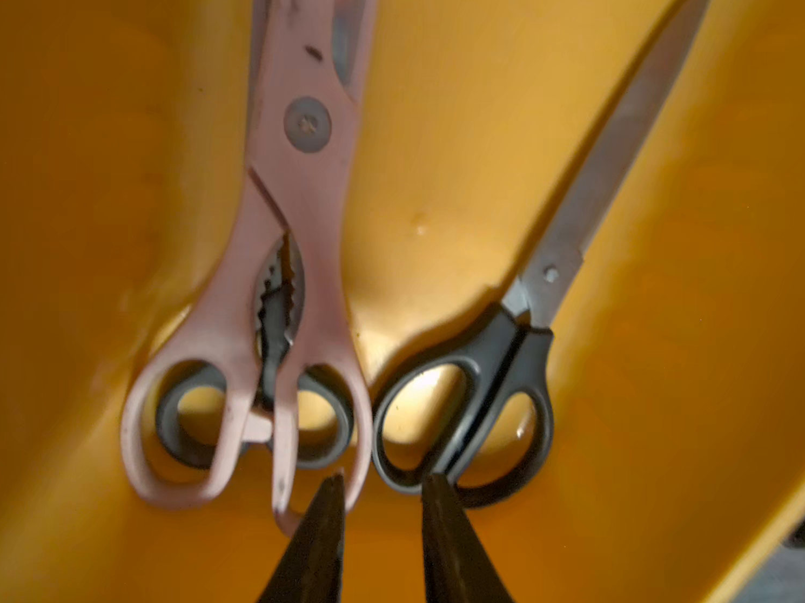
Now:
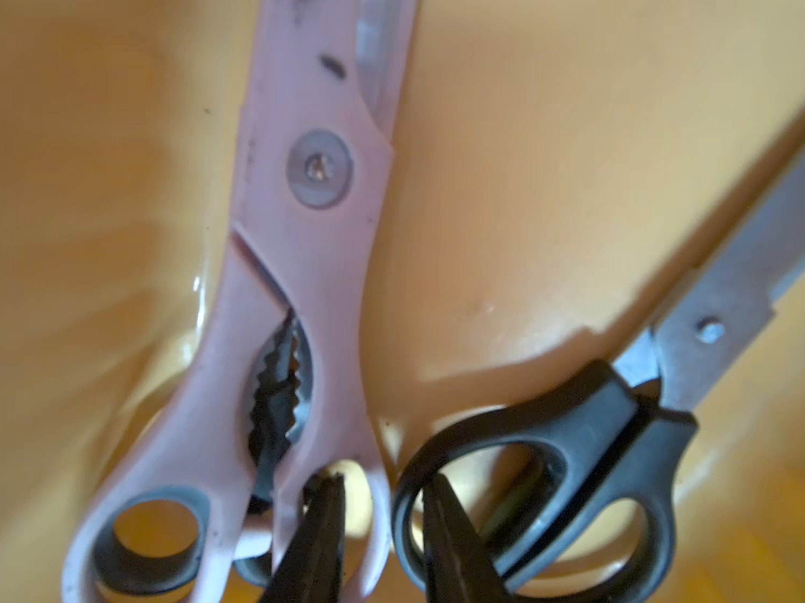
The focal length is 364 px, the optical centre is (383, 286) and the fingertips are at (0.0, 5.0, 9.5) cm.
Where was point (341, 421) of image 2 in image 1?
[327, 324]
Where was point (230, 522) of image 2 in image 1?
[242, 399]
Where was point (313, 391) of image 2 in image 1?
[305, 297]
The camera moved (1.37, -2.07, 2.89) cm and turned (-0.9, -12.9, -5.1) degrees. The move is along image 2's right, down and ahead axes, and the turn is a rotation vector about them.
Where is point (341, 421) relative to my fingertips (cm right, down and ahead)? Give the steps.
In image 1: (327, 324)
Lens distortion: small
Without the rotation = (327, 324) rotated by (0.9, 12.9, 5.1) degrees = (406, 316)
Parallax in y = 316 - 421 = -105 px
Pixels from centre = 316 - 286 = 30 px
Depth = (focal length * move down - pixels from centre * move ahead) / parallax = (364 * (-2.07) - 30 * 2.89) / (-105) = (-753.48 - 86.7) / (-105) = -840.18 / (-105) = 8.0 cm
Right of the camera: about -0.9 cm
Down from the camera: about 2.8 cm
From the fingertips = (right, down, depth) - fingertips = (-0.9, 2.8, 8.0) - (0.0, 5.0, 9.5) = (-0.9, -2.2, -1.5) cm
Would closing now pinch that exact spot? no
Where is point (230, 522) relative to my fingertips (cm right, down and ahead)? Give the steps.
In image 1: (242, 399)
Lens distortion: small
Without the rotation = (242, 399) rotated by (0.9, 12.9, 5.1) degrees = (322, 378)
Parallax in y = 378 - 522 = -144 px
Pixels from centre = 378 - 286 = 92 px
Depth = (focal length * move down - pixels from centre * move ahead) / parallax = (364 * (-2.07) - 92 * 2.89) / (-144) = (-753.48 - 265.88) / (-144) = -1019.36 / (-144) = 7.1 cm
Right of the camera: about -3.0 cm
Down from the camera: about 4.3 cm
From the fingertips = (right, down, depth) - fingertips = (-3.0, 4.3, 7.1) - (0.0, 5.0, 9.5) = (-3.0, -0.7, -2.4) cm
Would closing now pinch that exact spot? maybe
